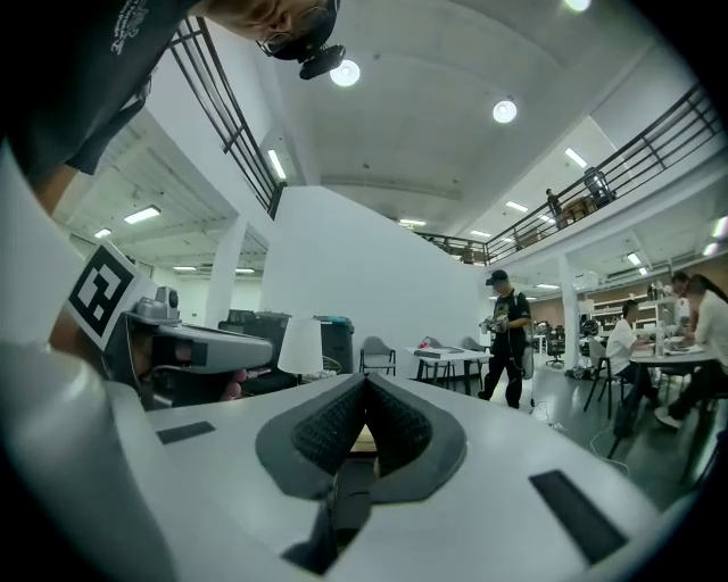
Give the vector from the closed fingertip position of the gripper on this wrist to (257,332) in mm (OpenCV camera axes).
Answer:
(-1201, 425, 1583)

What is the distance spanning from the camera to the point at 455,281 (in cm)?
293.6

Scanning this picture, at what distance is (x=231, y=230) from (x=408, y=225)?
6812mm

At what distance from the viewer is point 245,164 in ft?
6.361

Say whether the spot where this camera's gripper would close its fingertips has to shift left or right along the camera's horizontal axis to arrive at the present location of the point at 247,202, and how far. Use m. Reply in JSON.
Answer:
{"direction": "left", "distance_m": 1.660}

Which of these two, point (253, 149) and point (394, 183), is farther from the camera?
point (394, 183)

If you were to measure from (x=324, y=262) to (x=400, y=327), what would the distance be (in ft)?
5.332

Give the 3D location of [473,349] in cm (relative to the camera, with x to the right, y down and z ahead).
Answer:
(187.4, 105.4, 263.6)

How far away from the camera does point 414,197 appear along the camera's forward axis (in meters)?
5.907

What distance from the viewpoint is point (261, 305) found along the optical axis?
2.520 metres

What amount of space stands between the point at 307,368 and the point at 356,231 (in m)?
2.683

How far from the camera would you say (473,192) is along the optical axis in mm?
4810

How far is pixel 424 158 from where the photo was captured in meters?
4.293

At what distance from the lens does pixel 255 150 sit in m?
2.018

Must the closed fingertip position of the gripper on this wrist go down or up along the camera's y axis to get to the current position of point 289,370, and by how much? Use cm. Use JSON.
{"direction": "down", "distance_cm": 19.9}

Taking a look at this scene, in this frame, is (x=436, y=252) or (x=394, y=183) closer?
(x=436, y=252)

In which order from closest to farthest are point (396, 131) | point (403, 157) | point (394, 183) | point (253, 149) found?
point (253, 149)
point (396, 131)
point (403, 157)
point (394, 183)

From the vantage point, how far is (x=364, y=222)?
2909 mm

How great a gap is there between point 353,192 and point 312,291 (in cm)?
490.0

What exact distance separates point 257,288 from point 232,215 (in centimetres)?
319.3

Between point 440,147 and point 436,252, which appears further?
point 440,147

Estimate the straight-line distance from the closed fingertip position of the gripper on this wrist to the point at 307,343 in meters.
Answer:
0.462

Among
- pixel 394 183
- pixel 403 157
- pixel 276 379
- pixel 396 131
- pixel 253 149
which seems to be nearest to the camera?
pixel 276 379

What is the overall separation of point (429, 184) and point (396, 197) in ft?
4.249

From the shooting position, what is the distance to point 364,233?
2873 mm

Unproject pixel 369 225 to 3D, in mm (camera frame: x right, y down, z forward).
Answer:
(43, -1122, 2906)

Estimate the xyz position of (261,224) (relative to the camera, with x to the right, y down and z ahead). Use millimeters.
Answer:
(-1674, -1032, 2380)
